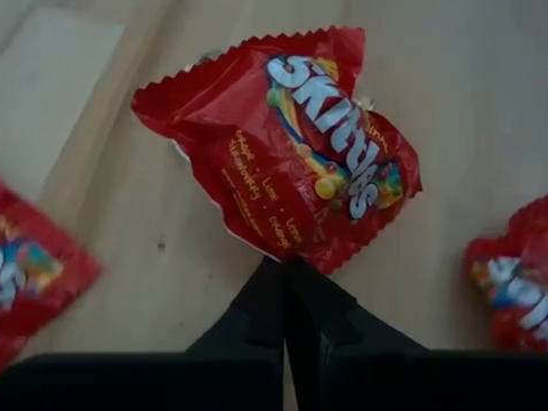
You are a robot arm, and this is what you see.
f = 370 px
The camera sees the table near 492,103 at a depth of 17.6 cm.
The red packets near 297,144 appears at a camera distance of 9.7 cm.
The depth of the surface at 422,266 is 13.7 cm.
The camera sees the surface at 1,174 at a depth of 12.3 cm.
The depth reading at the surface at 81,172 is 12.9 cm.
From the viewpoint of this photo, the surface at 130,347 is 10.9 cm away.
